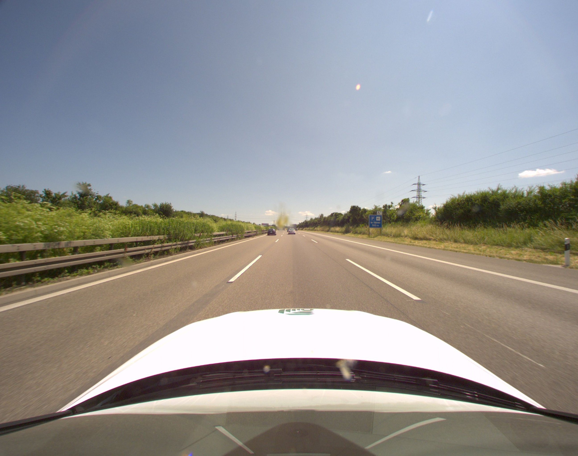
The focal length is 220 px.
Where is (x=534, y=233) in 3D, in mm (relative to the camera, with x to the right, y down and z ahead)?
(14382, 415, 12860)

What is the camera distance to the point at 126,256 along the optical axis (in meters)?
8.27

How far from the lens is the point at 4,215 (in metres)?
5.60

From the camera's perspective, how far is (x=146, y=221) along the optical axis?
37.2ft

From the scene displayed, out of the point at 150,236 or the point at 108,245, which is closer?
the point at 108,245

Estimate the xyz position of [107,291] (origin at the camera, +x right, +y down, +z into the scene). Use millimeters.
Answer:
(-4661, 1598, 5427)

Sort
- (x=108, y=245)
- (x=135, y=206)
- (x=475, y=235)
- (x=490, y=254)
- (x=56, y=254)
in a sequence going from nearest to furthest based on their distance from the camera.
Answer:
(x=56, y=254)
(x=108, y=245)
(x=490, y=254)
(x=475, y=235)
(x=135, y=206)

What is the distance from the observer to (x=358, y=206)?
168 feet

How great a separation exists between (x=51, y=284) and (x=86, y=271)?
4.61ft

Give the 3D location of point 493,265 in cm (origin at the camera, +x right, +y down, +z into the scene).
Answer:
(795, 152, 857)

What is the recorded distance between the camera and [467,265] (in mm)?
8643

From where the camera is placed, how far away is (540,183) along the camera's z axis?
576 inches

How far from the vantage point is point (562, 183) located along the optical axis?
522 inches

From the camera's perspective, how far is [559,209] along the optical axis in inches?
533

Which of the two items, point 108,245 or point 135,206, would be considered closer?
point 108,245

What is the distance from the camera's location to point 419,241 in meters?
22.2

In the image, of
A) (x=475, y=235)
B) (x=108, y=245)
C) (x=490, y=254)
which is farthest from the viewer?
(x=475, y=235)

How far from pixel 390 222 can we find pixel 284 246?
26.5 metres

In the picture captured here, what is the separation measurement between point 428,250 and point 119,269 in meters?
16.5

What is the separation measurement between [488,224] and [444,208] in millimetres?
6337

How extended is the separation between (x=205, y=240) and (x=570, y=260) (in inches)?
788

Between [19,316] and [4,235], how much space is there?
267 cm
